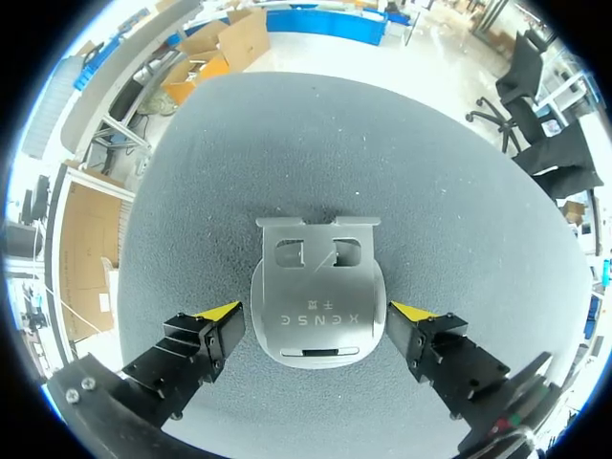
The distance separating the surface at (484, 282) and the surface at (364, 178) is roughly 5.3 inches.
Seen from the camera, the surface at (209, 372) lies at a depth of 2.4 inches.
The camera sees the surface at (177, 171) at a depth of 5.2 inches.
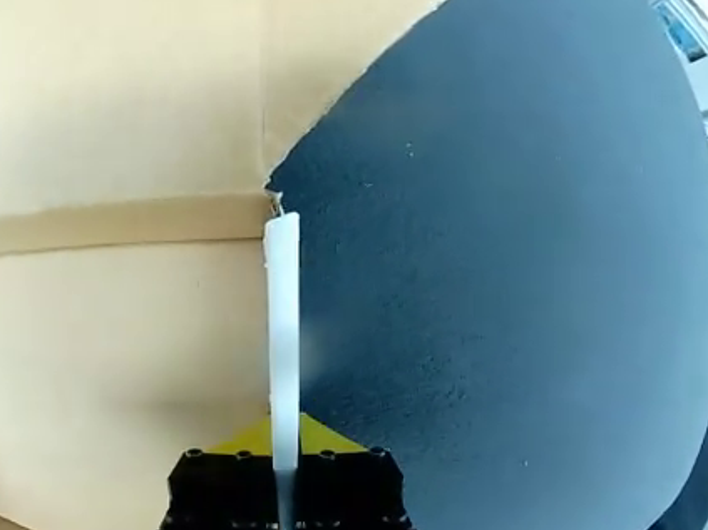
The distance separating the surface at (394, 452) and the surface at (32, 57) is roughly 9.0 inches.
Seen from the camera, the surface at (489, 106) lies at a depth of 5.1 inches.
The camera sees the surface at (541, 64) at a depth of 5.5 inches.
